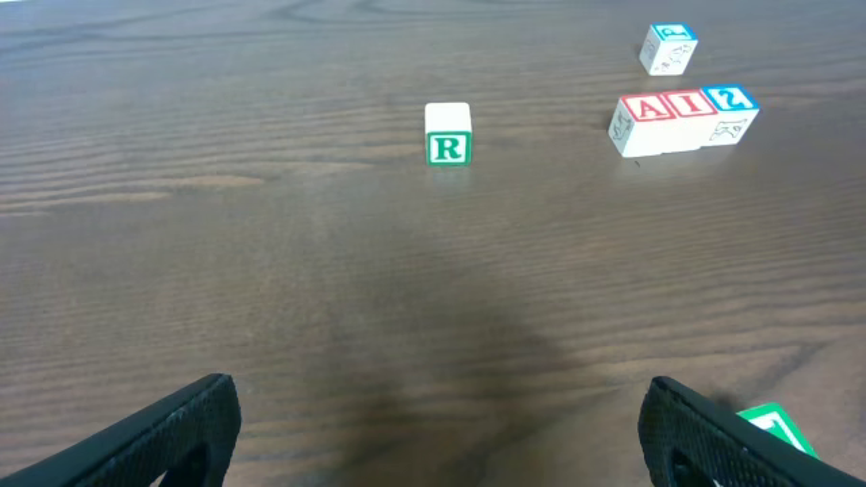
Is the white block at [738, 107] on the gripper's right or left side? Reply in plain English. That's right.
How far ahead of the fingertips, in the direction they point, is the white block at [738, 107], in cm? Reply in plain English. The white block at [738, 107] is 23.3 cm ahead.
